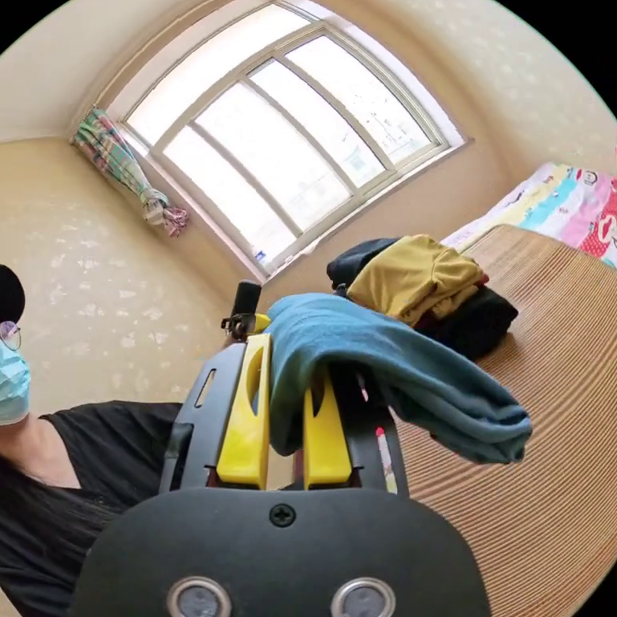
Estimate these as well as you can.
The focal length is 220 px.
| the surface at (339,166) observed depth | 1.53 meters |
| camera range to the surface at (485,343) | 0.48 meters |
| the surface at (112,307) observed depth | 0.84 meters |
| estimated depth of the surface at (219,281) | 1.71 meters |
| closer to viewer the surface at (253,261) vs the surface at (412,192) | the surface at (412,192) |
